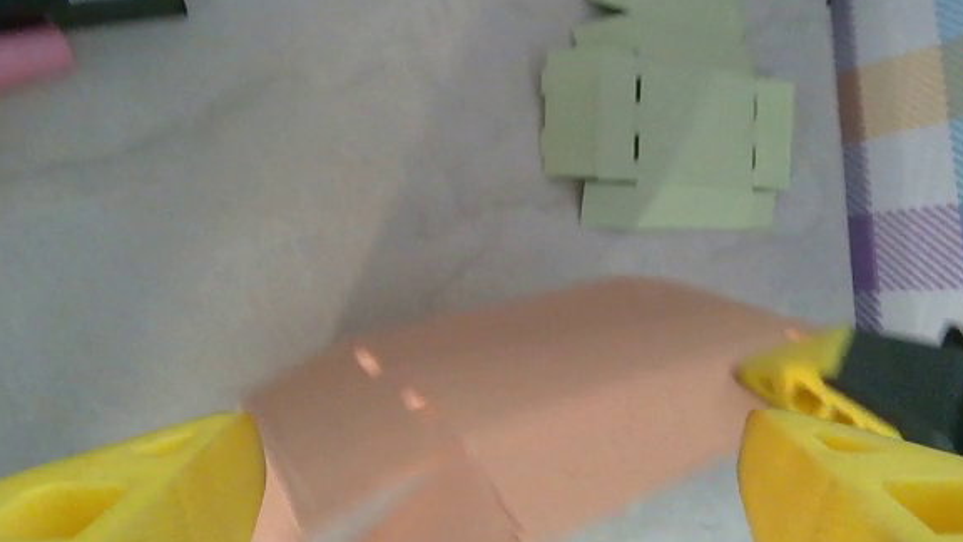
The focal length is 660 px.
The pink cylinder near (9, 61) is how far from the camera? In inches, please. Return JSON. Answer: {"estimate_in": 12.1}
From the jaws, how far left or right is the pink cylinder near (9, 61)? In inches, please. Return JSON. Count left as positive. Answer: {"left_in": 9.1}
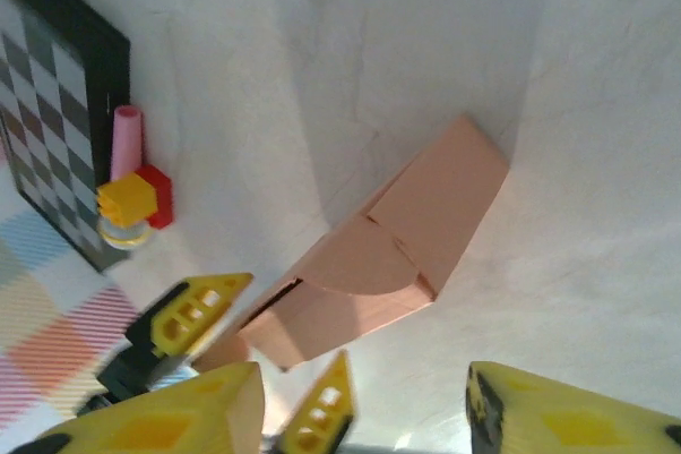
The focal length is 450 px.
The paper box near (386, 262) is how far from the camera? In inches, please. Return JSON. Answer: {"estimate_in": 6.0}
From the jaws, how far left or right is the pink cylinder near (127, 154)? In inches, please. Return JSON. Positive means left. Answer: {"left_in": 8.8}
